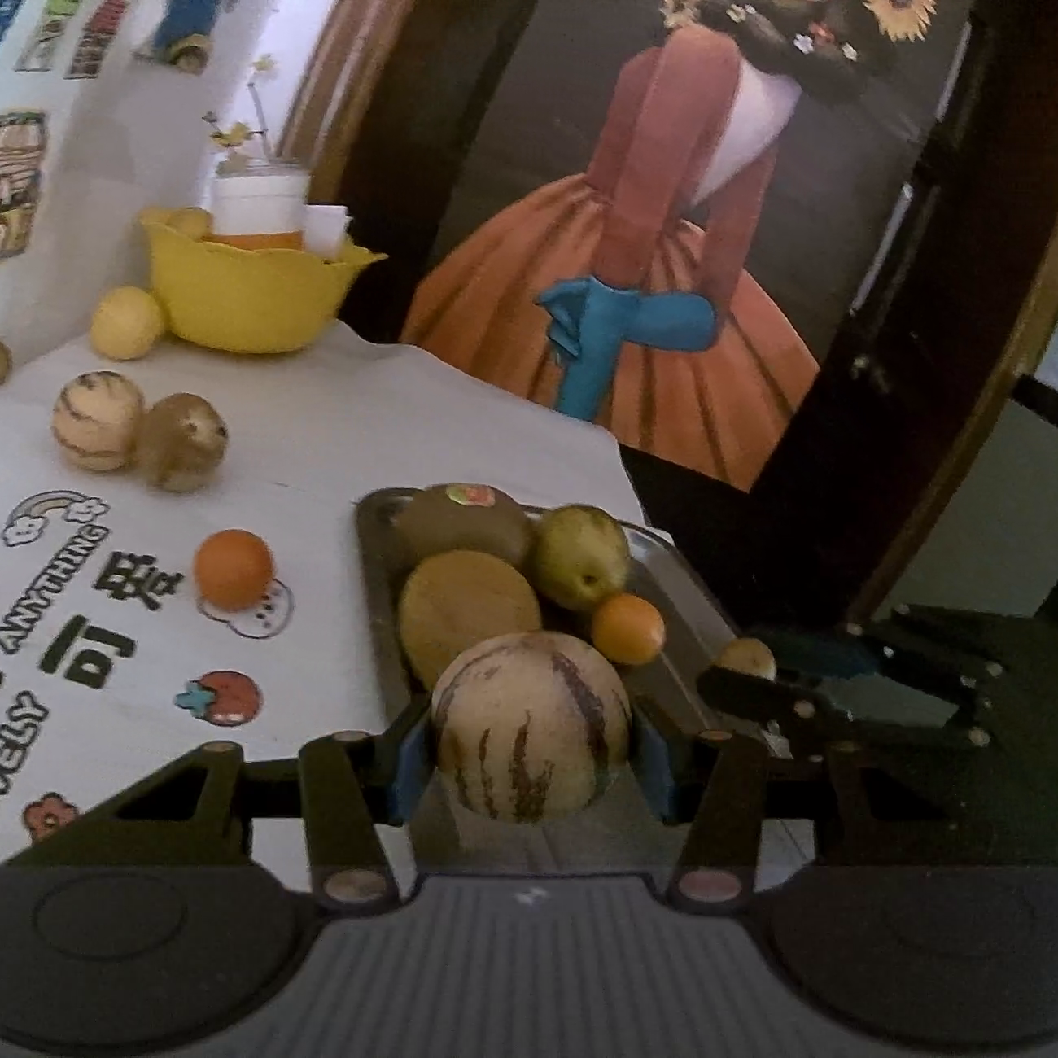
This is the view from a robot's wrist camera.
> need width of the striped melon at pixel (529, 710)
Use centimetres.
4.5 cm
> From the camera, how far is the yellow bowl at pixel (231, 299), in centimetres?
37.6 cm
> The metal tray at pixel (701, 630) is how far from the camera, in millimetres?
337 mm
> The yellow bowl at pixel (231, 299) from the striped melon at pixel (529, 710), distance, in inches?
15.9 in
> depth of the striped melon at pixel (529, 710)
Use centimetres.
12.9 cm
